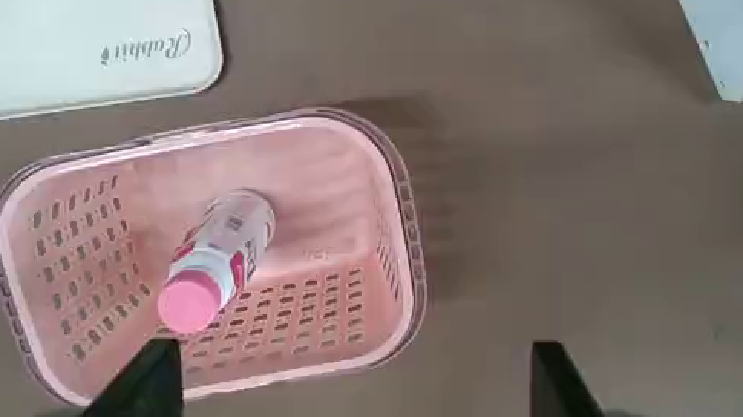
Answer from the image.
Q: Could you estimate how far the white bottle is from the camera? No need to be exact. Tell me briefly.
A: The depth is 43 cm.
